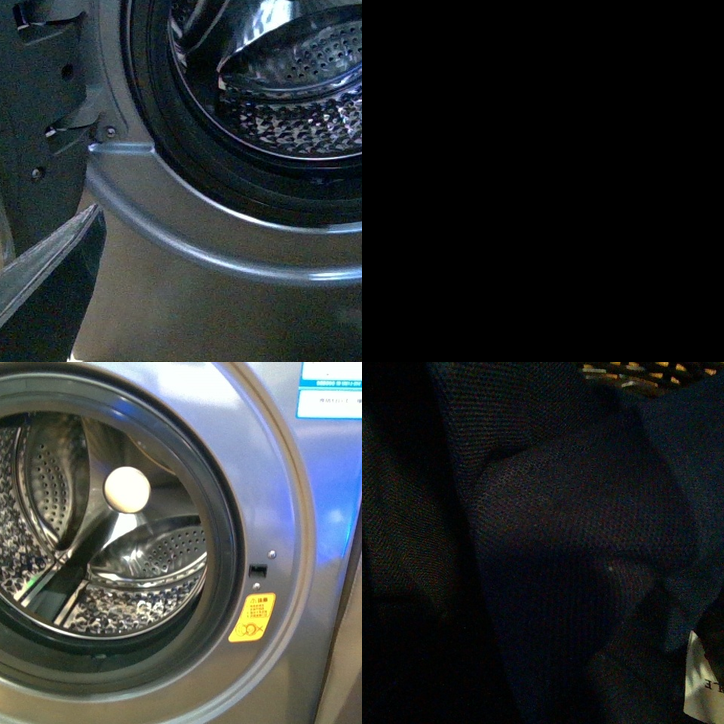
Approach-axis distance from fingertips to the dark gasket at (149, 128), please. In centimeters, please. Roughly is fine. 26 centimeters
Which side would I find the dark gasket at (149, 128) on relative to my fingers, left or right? left
